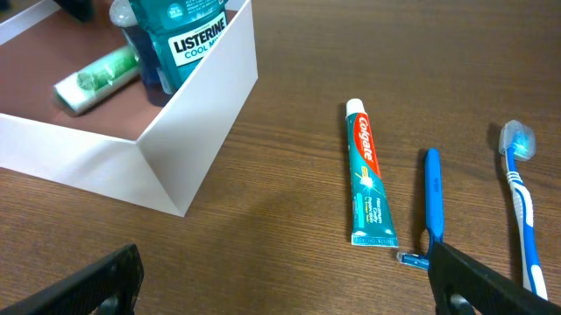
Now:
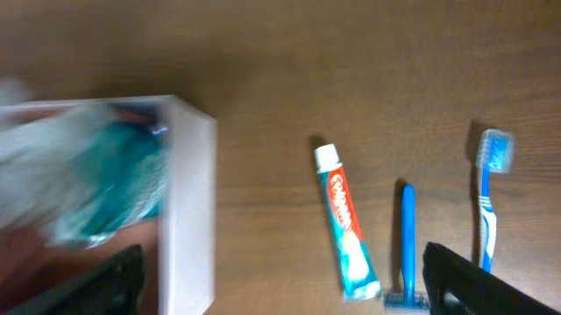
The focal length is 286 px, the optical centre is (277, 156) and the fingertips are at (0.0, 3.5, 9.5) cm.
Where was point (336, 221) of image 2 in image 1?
[357, 151]
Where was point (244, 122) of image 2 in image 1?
[284, 85]
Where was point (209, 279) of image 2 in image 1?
[199, 185]
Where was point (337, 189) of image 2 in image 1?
[361, 128]
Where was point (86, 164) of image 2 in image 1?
out of view
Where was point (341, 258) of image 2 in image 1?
[356, 193]
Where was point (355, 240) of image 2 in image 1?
[374, 176]
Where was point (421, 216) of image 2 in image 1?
[446, 182]
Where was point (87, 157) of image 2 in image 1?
out of view
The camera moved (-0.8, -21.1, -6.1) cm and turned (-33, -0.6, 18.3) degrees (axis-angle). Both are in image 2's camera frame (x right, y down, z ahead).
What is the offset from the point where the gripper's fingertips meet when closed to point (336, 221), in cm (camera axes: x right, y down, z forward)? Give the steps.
Match in image 1: (357, 151)
Lens distortion: small
With the camera's turn undone = (357, 151) rotated by (33, 0.6, -18.3) degrees = (342, -69)
Disparity in y = -69 - 221 = -290 px
Pixels from centre = -69 - 156 = -225 px
Depth = (focal length * move down - pixels from centre * move ahead) / disparity = (286 * (-21.1) - (-225) * (-6.1)) / (-290) = (-6034.6 - 1372.5) / (-290) = -7407.1 / (-290) = 25.5 cm
Right of the camera = (x - centre x) * depth / focal length = (336 - 277) * 25.5 / 286 = 5.3 cm
Down from the camera = (y - centre y) * depth / focal length = (221 - 156) * 25.5 / 286 = 5.8 cm
From the fingertips = (right, down, depth) - fingertips = (5.3, 5.8, 25.5) - (0.0, 3.5, 9.5) = (5.3, 2.3, 16.0) cm
Between the fingers? no
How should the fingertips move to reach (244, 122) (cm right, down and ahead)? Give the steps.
Match in image 1: (284, 85)
Lens distortion: small
With the camera's turn undone = (284, 85) rotated by (33, 0.6, -18.3) degrees = (224, -144)
Disparity in y = -144 - 122 = -266 px
Pixels from centre = -144 - 156 = -300 px
Depth = (focal length * move down - pixels from centre * move ahead) / disparity = (286 * (-21.1) - (-300) * (-6.1)) / (-266) = (-6034.6 - 1830) / (-266) = -7864.6 / (-266) = 29.6 cm
Right of the camera = (x - centre x) * depth / focal length = (244 - 277) * 29.6 / 286 = -3.4 cm
Down from the camera = (y - centre y) * depth / focal length = (122 - 156) * 29.6 / 286 = -3.5 cm
From the fingertips = (right, down, depth) - fingertips = (-3.4, -3.5, 29.6) - (0.0, 3.5, 9.5) = (-3.4, -7.0, 20.1) cm
Between the fingers? no
